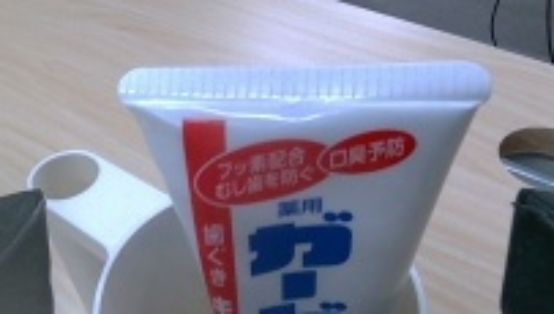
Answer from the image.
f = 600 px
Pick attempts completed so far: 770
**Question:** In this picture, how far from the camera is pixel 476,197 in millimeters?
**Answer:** Its depth is about 288 mm.

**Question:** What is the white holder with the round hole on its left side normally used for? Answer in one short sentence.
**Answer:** It is normally used to hold toothbrushes and similar bathroom items.

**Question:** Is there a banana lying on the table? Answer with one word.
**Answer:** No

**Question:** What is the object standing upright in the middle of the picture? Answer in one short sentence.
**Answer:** It is a white tube of toothpaste with Japanese writing on it.

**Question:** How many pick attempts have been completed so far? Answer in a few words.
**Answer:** 770 pick attempts

